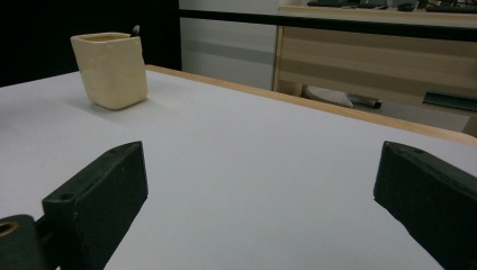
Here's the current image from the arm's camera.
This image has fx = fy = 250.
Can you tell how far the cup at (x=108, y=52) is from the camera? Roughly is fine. 35 cm
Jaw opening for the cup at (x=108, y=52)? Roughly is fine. 10 cm
